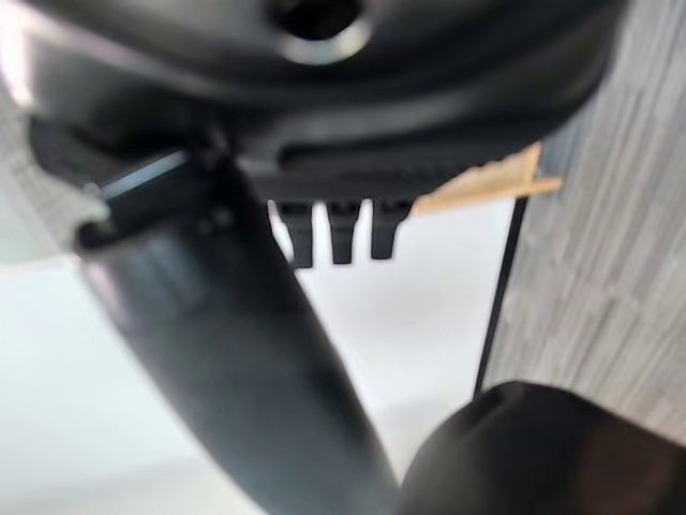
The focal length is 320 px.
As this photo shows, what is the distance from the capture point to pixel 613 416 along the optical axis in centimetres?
9.9

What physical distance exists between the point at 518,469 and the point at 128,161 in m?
0.114

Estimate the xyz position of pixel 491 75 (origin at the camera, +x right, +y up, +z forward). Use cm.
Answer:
(2.3, 3.0, 5.1)

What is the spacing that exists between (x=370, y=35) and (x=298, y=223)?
10.1 cm

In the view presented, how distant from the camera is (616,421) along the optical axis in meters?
0.097

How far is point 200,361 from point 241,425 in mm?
17

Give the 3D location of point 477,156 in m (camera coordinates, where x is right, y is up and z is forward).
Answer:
(0.028, 0.023, 0.066)

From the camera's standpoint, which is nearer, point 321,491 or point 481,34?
point 481,34

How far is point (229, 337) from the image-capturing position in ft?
0.204

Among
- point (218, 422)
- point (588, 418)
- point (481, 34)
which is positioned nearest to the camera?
point (481, 34)

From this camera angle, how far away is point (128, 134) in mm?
53

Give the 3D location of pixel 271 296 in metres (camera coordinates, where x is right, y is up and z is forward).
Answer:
(-0.014, -0.006, 0.065)

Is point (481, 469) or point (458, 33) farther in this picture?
point (481, 469)

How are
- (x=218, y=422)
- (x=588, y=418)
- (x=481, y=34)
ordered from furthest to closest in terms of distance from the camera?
(x=588, y=418) → (x=218, y=422) → (x=481, y=34)

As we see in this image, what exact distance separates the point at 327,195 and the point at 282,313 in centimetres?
4.0

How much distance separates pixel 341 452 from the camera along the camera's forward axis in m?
0.078

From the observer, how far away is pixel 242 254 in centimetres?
6.1

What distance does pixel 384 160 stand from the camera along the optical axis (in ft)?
0.216

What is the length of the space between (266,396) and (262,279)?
0.025 metres

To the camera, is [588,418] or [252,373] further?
[588,418]

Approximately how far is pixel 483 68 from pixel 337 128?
0.081 feet

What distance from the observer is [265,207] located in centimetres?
6.7

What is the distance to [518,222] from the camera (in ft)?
3.654
